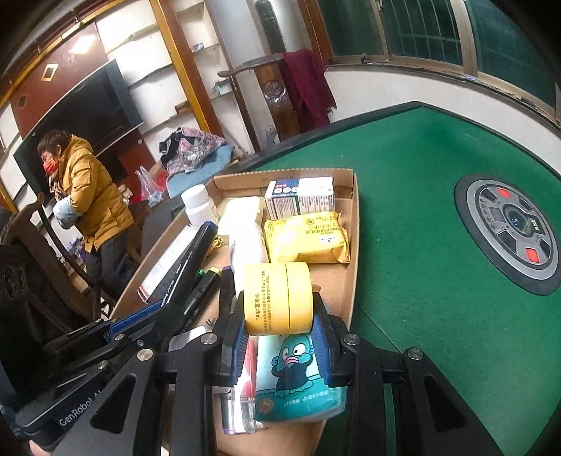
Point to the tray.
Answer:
(352, 245)

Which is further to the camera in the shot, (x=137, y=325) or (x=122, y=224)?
(x=122, y=224)

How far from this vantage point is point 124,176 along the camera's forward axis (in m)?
1.495

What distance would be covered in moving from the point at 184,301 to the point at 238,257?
0.061 metres

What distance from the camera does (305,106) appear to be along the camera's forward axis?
964mm

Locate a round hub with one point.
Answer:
[508, 235]

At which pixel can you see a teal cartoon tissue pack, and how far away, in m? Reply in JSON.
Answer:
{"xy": [298, 371], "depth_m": 0.099}

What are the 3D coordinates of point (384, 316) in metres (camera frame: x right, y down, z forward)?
(0.087, 0.060, 0.153)

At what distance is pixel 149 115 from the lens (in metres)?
1.351

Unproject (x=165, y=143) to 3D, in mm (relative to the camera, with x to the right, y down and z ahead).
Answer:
(-849, -752, 1369)

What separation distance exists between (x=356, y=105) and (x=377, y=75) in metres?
0.363

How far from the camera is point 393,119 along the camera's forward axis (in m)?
0.431

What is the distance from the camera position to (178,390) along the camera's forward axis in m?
0.049

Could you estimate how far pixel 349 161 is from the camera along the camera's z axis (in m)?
0.326

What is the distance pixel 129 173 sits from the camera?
1.510 metres

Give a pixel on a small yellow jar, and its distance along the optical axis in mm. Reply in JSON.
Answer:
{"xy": [278, 298], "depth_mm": 98}

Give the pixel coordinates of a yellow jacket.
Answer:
[87, 196]

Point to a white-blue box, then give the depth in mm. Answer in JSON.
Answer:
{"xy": [300, 196], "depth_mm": 222}

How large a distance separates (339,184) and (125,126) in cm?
179.7

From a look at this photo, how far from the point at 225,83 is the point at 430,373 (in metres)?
2.002

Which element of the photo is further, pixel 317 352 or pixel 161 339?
pixel 161 339

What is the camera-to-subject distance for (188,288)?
14.2 centimetres

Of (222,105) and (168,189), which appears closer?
(168,189)
